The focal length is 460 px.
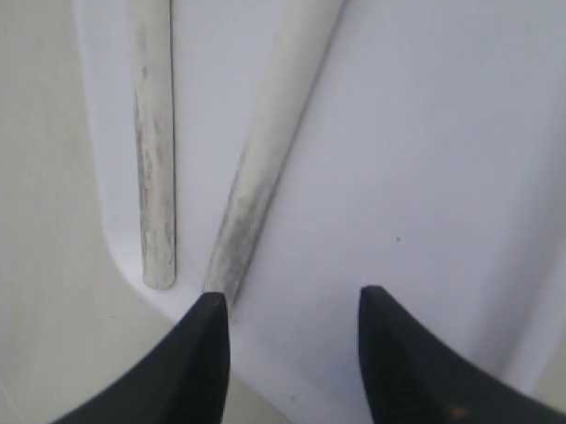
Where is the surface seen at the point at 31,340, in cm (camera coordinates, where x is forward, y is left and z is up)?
(44.3, 23.8, -12.2)

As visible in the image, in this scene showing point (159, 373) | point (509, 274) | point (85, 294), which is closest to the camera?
point (159, 373)

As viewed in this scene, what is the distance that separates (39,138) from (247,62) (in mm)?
182

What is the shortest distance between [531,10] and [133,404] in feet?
0.35

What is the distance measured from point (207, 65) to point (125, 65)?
51 millimetres

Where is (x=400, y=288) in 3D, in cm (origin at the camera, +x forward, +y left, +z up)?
(14.5, -3.7, -2.4)

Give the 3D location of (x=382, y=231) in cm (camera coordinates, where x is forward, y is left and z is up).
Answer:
(14.2, -3.1, -0.6)

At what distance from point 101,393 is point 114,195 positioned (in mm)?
168

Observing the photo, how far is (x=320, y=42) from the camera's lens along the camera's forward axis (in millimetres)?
131

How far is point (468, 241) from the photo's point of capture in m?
0.12

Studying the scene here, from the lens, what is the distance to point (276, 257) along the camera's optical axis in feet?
0.58

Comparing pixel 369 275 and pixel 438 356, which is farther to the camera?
pixel 369 275

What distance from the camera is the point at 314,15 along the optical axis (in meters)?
0.13

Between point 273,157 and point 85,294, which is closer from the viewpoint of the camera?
point 273,157

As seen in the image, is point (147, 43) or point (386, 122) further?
point (147, 43)

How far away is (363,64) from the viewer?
0.412 feet

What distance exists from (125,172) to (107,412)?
16.7cm

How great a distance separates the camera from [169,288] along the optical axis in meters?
0.23

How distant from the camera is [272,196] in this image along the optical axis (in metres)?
0.17

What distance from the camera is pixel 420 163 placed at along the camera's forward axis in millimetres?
125

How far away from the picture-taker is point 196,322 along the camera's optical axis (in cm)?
9.9

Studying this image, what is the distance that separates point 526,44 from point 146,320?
0.24 metres

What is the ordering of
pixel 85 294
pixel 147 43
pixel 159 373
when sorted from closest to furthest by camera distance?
pixel 159 373
pixel 147 43
pixel 85 294
